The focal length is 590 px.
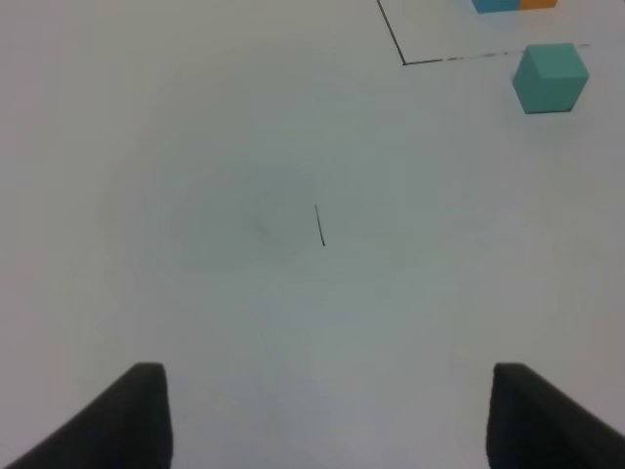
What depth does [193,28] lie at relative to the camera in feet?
1.676

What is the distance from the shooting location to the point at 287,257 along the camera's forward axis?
390 millimetres

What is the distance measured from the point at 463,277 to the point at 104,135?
0.277 m

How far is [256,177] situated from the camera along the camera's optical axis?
0.426 meters

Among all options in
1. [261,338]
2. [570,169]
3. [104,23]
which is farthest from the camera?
[104,23]

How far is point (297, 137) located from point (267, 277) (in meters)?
0.122

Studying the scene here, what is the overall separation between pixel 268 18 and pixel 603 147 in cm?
29.3

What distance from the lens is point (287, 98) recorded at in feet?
1.541

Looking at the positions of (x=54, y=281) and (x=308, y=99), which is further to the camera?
(x=308, y=99)

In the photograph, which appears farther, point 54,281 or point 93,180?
point 93,180

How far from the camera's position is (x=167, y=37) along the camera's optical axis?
1.652 ft

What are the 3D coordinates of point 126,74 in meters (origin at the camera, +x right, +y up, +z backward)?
(-0.147, 0.125, -0.478)

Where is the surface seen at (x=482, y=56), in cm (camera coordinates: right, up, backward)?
(14.4, 14.7, -50.2)

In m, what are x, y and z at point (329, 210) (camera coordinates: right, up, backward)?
(0.013, 0.014, -0.412)

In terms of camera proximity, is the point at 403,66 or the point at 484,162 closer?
the point at 484,162

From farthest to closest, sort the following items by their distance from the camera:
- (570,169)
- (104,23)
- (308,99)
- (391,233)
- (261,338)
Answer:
(104,23) → (308,99) → (570,169) → (391,233) → (261,338)

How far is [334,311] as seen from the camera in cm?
37.0

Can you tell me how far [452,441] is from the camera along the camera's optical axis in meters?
0.328

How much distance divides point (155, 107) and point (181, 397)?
9.01 inches

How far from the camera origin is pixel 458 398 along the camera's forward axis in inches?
13.46

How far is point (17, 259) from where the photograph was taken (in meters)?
0.384

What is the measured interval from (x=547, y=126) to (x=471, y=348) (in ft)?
0.657

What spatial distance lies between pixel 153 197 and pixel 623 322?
31.5 cm
